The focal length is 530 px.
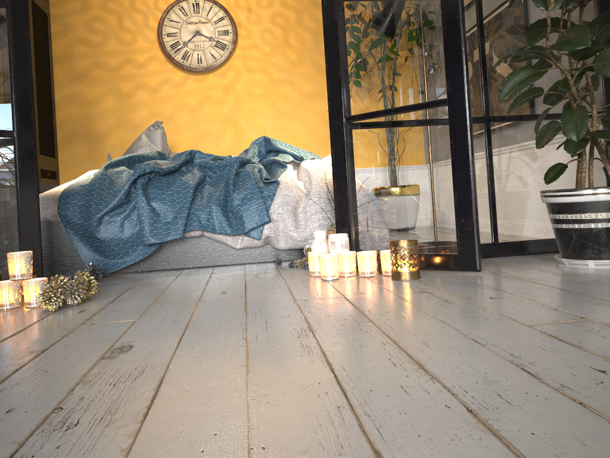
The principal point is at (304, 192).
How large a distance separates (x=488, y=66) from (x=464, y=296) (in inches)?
51.7

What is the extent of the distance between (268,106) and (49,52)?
200cm

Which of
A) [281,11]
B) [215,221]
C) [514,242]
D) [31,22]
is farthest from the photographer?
[281,11]

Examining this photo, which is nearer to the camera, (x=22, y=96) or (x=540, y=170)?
(x=22, y=96)

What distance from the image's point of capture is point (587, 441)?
639 millimetres

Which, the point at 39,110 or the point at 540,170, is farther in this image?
the point at 39,110

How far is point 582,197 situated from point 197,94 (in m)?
3.72

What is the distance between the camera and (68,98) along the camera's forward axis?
15.7 feet

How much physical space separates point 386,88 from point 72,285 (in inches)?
55.7

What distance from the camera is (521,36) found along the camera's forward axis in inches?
97.3

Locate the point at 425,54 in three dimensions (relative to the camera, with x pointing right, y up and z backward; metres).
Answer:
(0.47, 0.55, -2.08)

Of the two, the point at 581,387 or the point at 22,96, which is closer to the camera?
the point at 581,387

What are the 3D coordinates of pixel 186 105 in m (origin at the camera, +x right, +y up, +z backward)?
(-1.11, 0.81, -4.90)

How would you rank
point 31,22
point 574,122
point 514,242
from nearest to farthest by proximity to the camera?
point 574,122
point 514,242
point 31,22

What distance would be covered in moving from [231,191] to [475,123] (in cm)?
124

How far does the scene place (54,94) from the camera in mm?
4767

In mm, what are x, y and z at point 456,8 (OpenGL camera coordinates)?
(568, 692, -1981)

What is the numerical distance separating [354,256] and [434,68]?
0.80m

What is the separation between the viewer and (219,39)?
491 cm

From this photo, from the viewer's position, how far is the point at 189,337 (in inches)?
50.2

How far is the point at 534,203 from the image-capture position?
246 centimetres

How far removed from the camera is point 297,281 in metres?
2.06

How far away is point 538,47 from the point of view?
7.59ft
